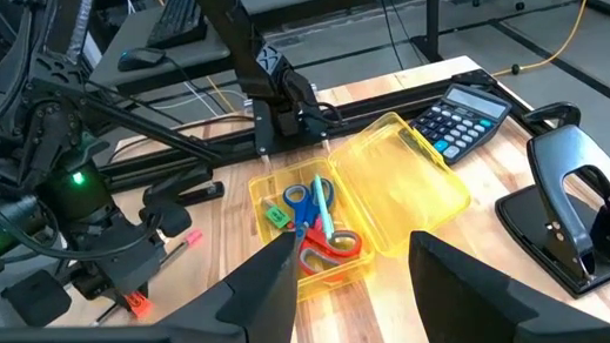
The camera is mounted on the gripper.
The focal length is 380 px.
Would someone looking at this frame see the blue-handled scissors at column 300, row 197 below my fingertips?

no

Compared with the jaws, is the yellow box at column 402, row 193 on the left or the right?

right

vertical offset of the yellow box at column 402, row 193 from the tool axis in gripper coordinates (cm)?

down 14.9 cm

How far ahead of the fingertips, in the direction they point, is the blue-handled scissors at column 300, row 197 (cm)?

41.5 cm

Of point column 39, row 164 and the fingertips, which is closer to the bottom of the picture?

the fingertips

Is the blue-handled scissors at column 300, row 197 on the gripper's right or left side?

left

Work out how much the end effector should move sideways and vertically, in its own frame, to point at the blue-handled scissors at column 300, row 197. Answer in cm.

left 4.3 cm, then down 16.3 cm

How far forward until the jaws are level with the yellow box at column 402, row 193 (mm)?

400 mm

